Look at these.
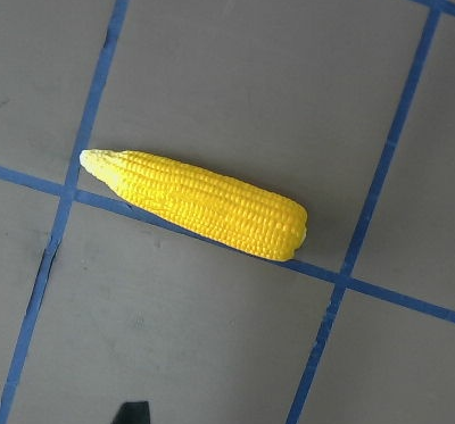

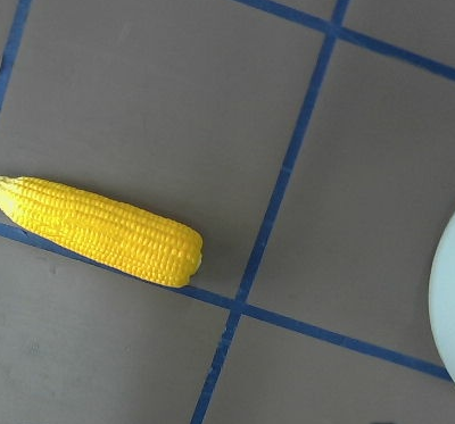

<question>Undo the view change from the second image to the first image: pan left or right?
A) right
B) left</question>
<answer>A</answer>
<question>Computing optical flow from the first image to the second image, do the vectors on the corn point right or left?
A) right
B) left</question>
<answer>B</answer>
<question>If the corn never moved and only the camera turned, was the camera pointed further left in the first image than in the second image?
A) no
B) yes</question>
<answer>B</answer>
